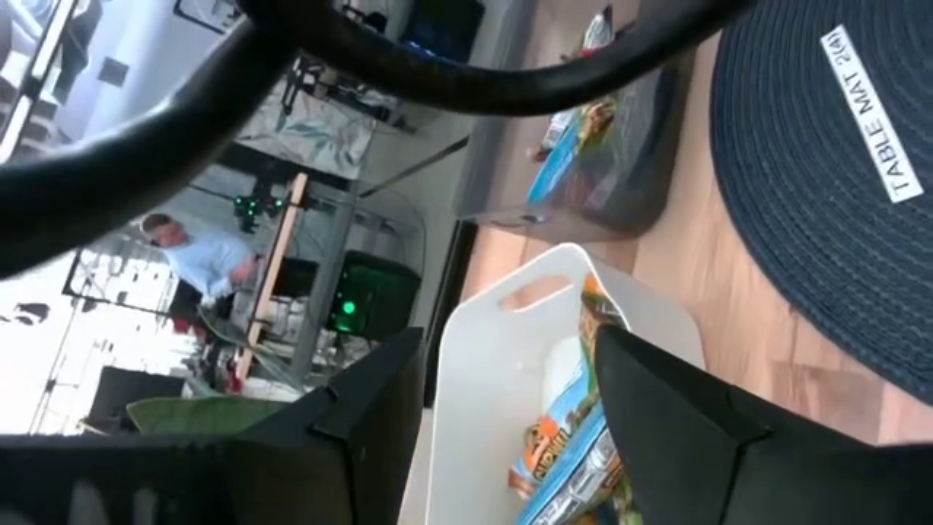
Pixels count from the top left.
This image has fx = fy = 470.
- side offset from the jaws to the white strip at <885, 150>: 16 cm right
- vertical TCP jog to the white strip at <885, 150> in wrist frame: 4 cm up
